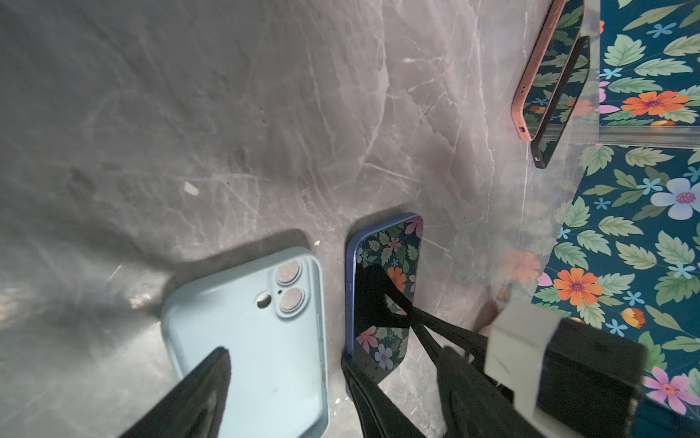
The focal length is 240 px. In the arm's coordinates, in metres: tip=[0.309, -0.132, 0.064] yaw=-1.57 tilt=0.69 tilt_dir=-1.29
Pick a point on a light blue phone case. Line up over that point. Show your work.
Light blue phone case: pixel (257, 341)
Going straight down, the gripper lands at: (272, 297)
Gap right in the picture ~ -0.010 m
Gap up in the picture ~ -0.024 m
Picture right, in the arm's axes = (cos(yaw), sin(yaw)) = (cos(-1.57), sin(-1.57)) = (0.001, -1.000)
Picture up, in the arm's axes = (-sin(yaw), cos(yaw)) = (1.000, 0.001)
Move = gap right * picture right + gap up * picture up = -0.010 * (0.001, -1.000) + (-0.024) * (1.000, 0.001) = (-0.024, 0.010) m
Goal = tip + move = (0.309, -0.132) + (-0.024, 0.010) = (0.285, -0.122) m
Distance to move = sqrt((-0.024)**2 + 0.010**2) = 0.026 m
Already lined up (within 0.02 m)? 0.026 >= 0.02, so no
